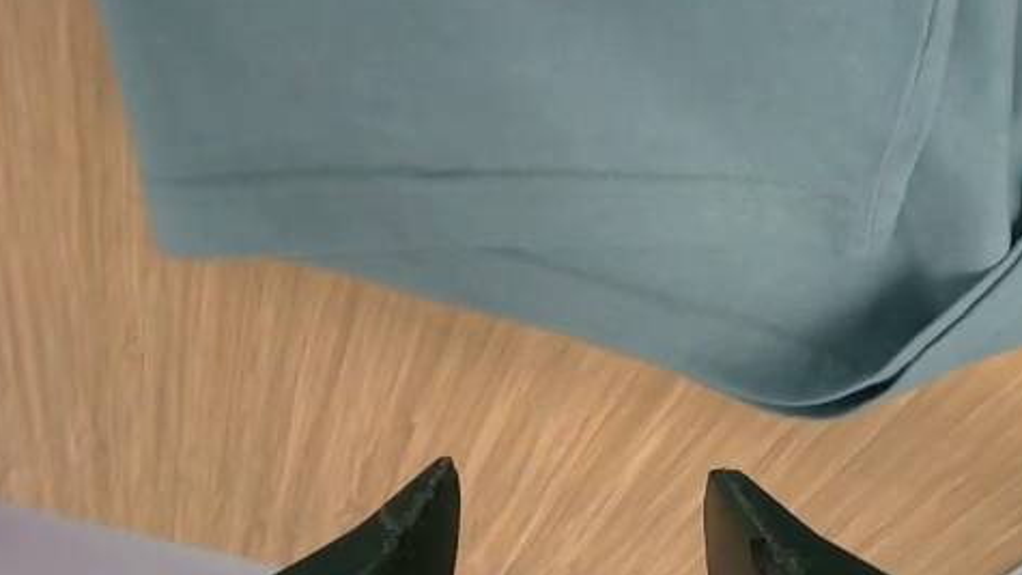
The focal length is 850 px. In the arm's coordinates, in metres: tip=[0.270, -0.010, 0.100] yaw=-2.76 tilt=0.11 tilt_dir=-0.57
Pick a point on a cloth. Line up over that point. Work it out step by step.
Cloth: at (807, 132)
Going straight down, the gripper lands at: (612, 186)
Gap right in the image ~ 0.046 m
Gap up in the image ~ 0.018 m
Image right, in the arm's axes = (cos(yaw), sin(yaw)) = (cos(-2.76), sin(-2.76)) = (-0.928, -0.372)
Image up, in the arm's axes = (-sin(yaw), cos(yaw)) = (0.372, -0.928)
Move = gap right * image right + gap up * image up = 0.046 * (-0.928, -0.372) + 0.018 * (0.372, -0.928) = (-0.036, -0.034) m
Target = tip + move = (0.270, -0.010) + (-0.036, -0.034) = (0.234, -0.044) m
Distance to move = sqrt((-0.036)**2 + (-0.034)**2) = 0.050 m
Lined up before moving (within 0.02 m)? 0.050 >= 0.02, so no
